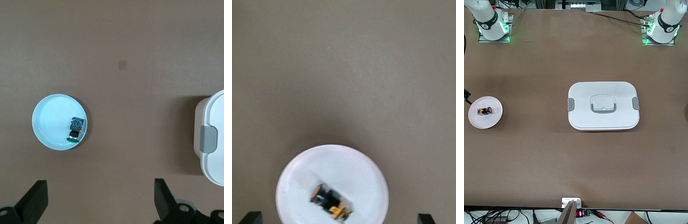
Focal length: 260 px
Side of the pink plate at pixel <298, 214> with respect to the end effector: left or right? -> left
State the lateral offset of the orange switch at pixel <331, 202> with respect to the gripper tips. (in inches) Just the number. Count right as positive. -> -1.2
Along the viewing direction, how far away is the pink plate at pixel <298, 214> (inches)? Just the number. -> 17.9
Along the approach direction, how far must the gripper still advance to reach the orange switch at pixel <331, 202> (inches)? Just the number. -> 9.8
